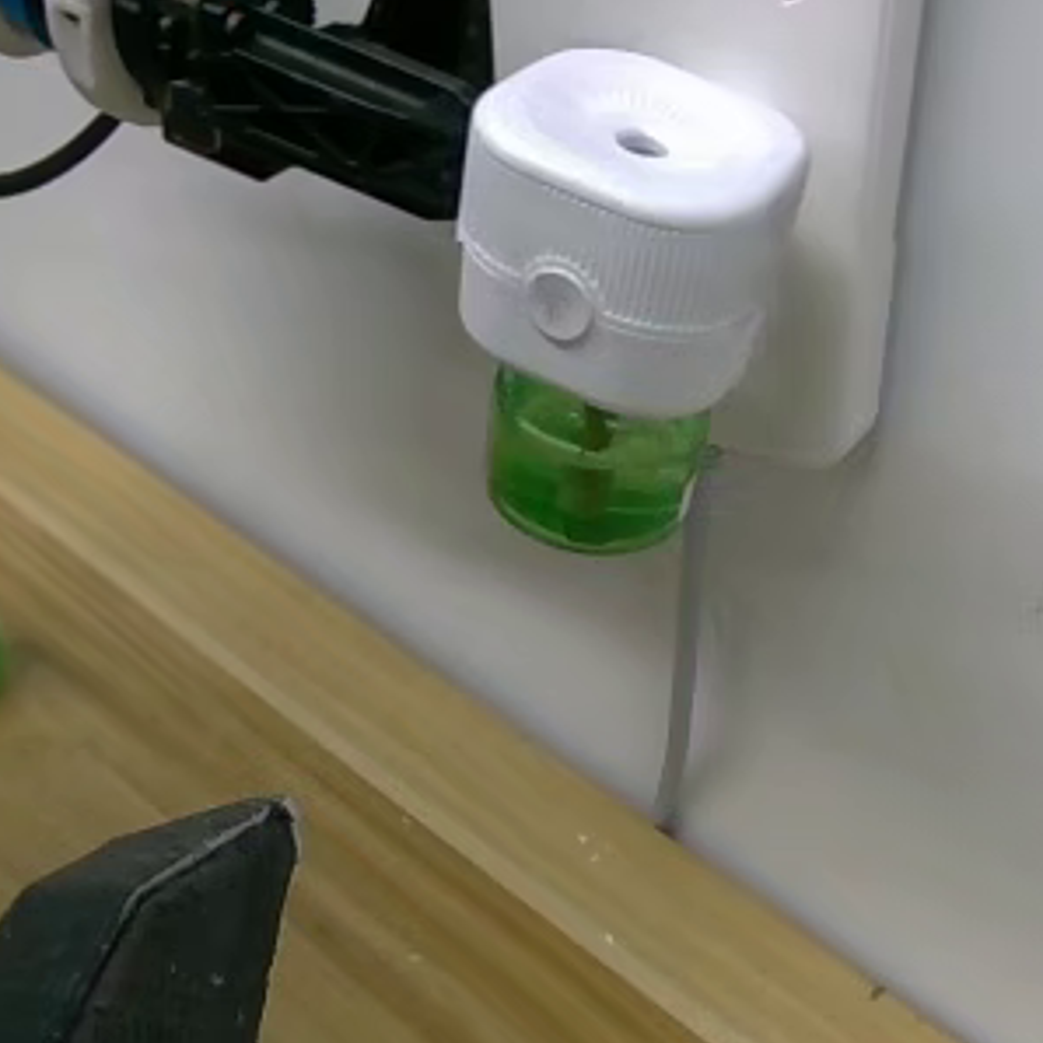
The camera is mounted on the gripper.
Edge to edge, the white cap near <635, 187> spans 5.9 cm.
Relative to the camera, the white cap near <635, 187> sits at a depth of 23.8 cm.
